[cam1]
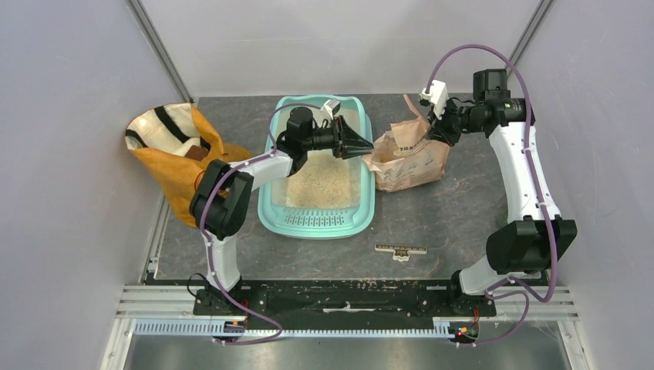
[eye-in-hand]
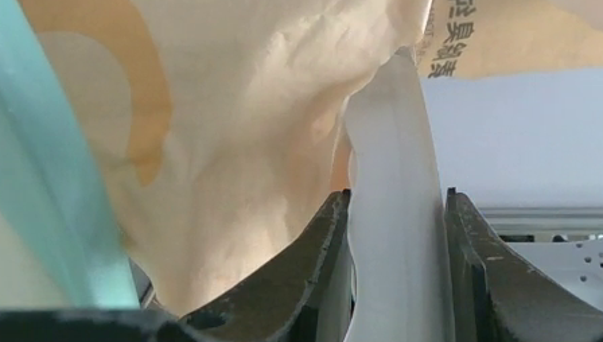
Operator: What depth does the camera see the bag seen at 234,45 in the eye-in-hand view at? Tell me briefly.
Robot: About 13.6 cm from the camera.
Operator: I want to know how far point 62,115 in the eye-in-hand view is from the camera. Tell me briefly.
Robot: Roughly 12.1 cm from the viewpoint.
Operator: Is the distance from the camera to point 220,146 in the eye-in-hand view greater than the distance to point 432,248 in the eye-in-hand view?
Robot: Yep.
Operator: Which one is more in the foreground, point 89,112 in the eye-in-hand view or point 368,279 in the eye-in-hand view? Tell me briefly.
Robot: Pretty sure it's point 368,279 in the eye-in-hand view.
